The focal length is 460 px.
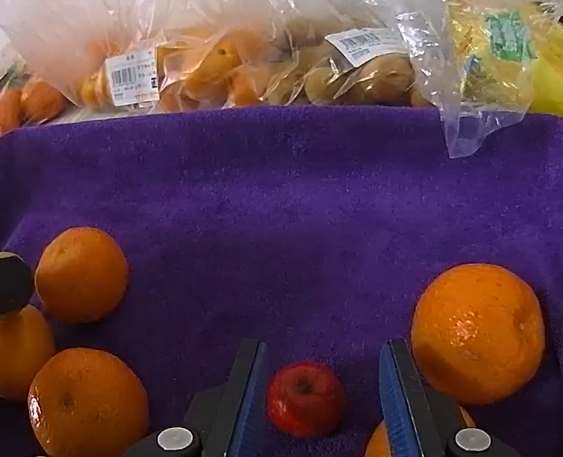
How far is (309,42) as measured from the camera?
26.2cm

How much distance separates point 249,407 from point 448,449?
41 mm

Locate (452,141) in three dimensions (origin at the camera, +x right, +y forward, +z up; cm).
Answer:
(6.6, 16.7, 3.4)

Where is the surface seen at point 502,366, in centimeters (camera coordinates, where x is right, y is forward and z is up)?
(6.0, 11.2, -3.8)

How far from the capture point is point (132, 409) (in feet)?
0.431

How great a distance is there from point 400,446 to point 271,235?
130mm

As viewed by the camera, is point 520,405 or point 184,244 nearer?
point 520,405

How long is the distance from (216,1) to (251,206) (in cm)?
12.7

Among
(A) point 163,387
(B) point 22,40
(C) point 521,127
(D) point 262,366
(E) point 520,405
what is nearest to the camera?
(D) point 262,366

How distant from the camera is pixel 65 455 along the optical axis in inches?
4.68

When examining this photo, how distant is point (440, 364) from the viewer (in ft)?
0.394

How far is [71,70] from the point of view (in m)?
0.300

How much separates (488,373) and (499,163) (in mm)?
105

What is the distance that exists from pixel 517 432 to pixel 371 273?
8.3cm

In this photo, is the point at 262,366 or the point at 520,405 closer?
the point at 262,366

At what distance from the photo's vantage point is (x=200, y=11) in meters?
0.249

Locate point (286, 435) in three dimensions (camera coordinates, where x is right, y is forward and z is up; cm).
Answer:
(0.1, 13.8, -6.7)

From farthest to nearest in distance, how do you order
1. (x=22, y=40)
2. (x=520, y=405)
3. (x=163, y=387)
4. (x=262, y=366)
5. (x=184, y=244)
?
(x=22, y=40) → (x=184, y=244) → (x=163, y=387) → (x=520, y=405) → (x=262, y=366)

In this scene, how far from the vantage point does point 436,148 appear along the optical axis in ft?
0.636

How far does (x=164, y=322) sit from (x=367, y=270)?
84mm

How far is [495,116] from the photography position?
0.178 metres

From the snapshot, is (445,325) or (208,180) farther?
(208,180)

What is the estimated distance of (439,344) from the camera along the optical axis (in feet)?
0.397
